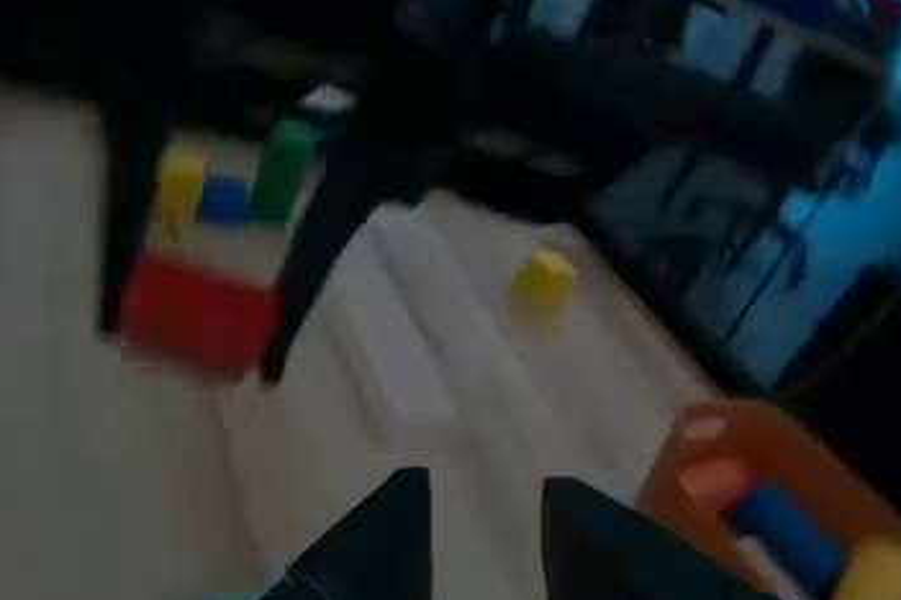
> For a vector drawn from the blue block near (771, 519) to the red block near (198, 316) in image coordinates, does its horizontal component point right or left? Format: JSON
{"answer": "left"}
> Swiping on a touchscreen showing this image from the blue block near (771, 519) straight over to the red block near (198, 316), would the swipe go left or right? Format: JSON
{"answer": "left"}
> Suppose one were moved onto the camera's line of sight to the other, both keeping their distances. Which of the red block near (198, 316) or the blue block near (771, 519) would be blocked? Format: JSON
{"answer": "the blue block"}
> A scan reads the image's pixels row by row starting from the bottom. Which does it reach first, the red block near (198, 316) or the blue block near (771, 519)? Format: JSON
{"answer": "the blue block"}
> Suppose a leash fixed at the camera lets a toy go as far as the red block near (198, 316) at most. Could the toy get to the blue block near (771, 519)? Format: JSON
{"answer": "no"}
